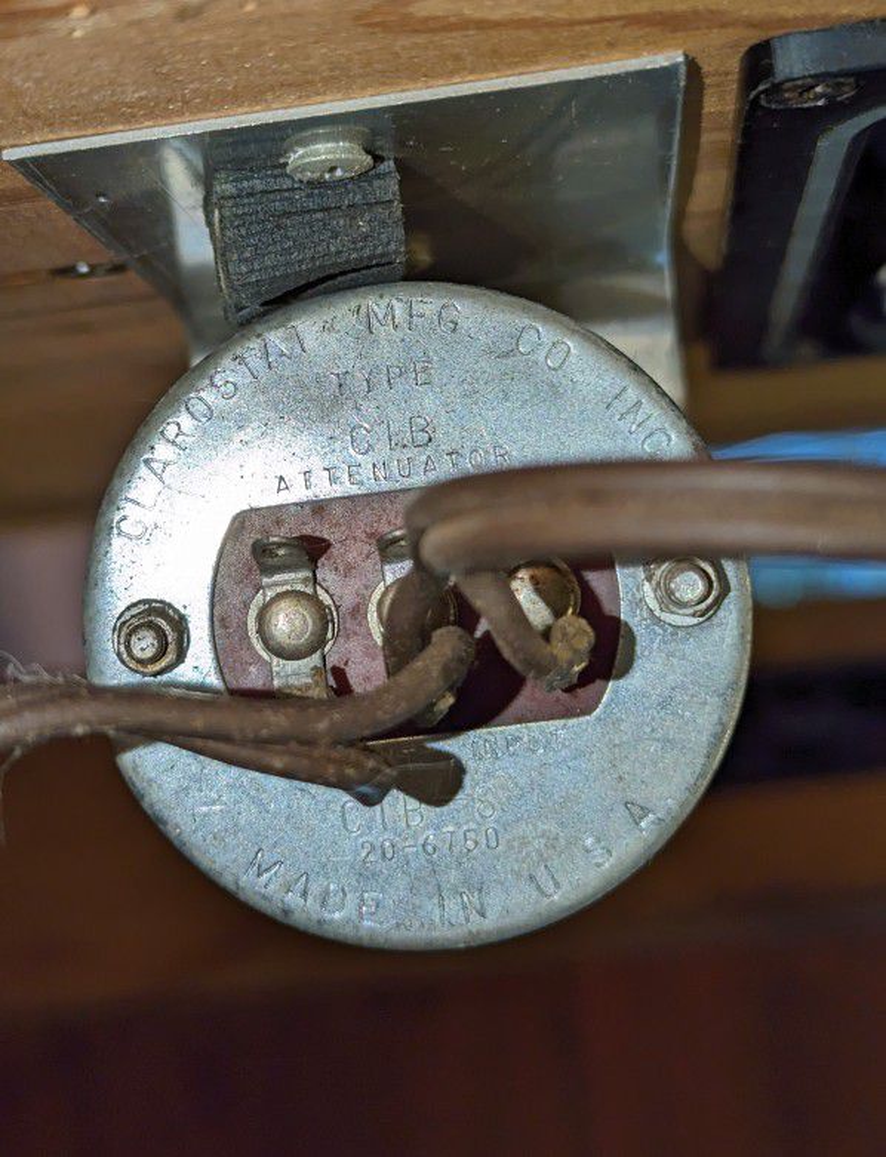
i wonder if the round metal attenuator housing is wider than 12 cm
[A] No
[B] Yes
[A] No

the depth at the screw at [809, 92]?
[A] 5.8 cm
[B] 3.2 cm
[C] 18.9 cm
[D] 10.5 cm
[C] 18.9 cm

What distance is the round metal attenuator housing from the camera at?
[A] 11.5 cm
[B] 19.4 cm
[B] 19.4 cm

